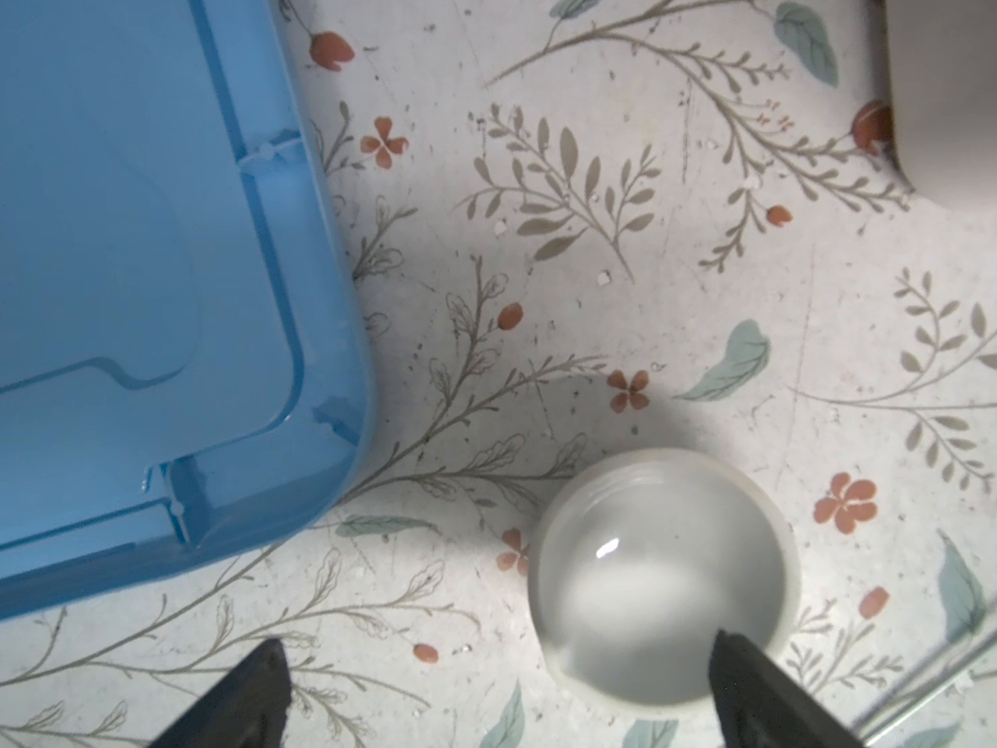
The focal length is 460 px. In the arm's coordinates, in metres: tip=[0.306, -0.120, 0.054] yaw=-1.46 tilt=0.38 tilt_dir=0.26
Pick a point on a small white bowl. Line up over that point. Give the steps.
Small white bowl: at (661, 541)
Spot straight below the gripper: (504, 569)
Gap right in the image ≈ 0.044 m
Gap up in the image ≈ 0.010 m
Image right, in the arm's axes = (cos(yaw), sin(yaw)) = (cos(-1.46), sin(-1.46)) = (0.111, -0.994)
Image up, in the arm's axes = (-sin(yaw), cos(yaw)) = (0.994, 0.111)
Move = gap right * image right + gap up * image up = 0.044 * (0.111, -0.994) + 0.010 * (0.994, 0.111) = (0.015, -0.043) m
Target = tip + move = (0.306, -0.120) + (0.015, -0.043) = (0.321, -0.163) m
Distance to move = sqrt(0.015^2 + (-0.043)^2) = 0.046 m
Already lined up (within 0.02 m)? 0.046 >= 0.02, so no
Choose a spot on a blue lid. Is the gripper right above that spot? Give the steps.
Blue lid: at (110, 407)
Spot straight below the gripper: (504, 569)
Gap right in the image ≈ -0.114 m
Gap up in the image ≈ 0.046 m
Image right, in the arm's axes = (cos(yaw), sin(yaw)) = (cos(-1.46), sin(-1.46)) = (0.111, -0.994)
Image up, in the arm's axes = (-sin(yaw), cos(yaw)) = (0.994, 0.111)
Move = gap right * image right + gap up * image up = -0.114 * (0.111, -0.994) + 0.046 * (0.994, 0.111) = (0.033, 0.118) m
Target = tip + move = (0.306, -0.120) + (0.033, 0.118) = (0.339, -0.002) m
Distance to move = sqrt(0.033^2 + 0.118^2) = 0.123 m
Lined up (within 0.02 m)? 0.123 >= 0.02, so no
